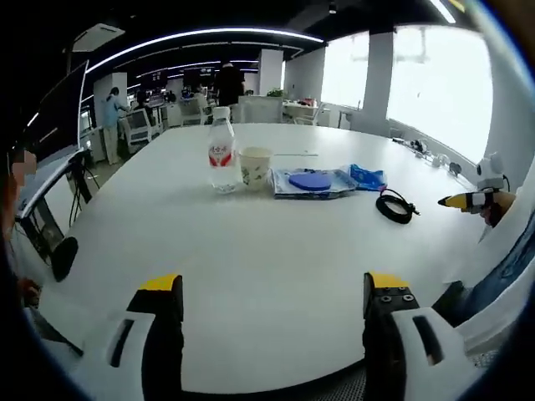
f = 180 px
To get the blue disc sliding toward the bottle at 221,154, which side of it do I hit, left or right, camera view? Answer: right
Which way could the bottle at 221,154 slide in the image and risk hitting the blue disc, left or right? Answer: right
